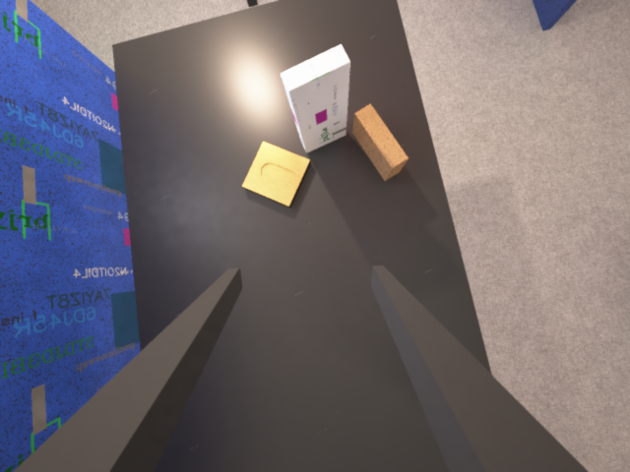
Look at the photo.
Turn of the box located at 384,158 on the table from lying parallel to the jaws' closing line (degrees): 60
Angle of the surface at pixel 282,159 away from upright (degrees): 89
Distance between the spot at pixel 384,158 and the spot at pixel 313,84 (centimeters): 17
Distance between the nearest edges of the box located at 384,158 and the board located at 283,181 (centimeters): 10
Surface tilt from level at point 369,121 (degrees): 0
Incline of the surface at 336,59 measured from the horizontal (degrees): 0
